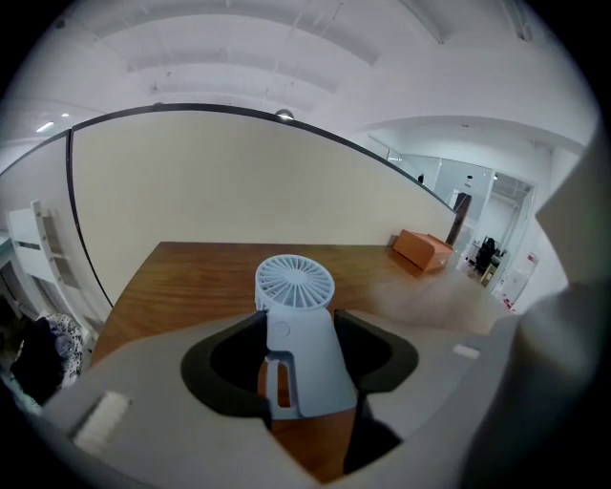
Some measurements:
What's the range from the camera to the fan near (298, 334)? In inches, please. About 3.3 inches
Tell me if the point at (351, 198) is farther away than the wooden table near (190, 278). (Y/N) Y
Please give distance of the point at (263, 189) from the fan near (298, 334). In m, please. About 0.262 metres
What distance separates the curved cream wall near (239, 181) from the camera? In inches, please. About 9.8 inches
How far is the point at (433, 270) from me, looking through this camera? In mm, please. About 376 millimetres
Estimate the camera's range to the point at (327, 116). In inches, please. About 111.9 inches
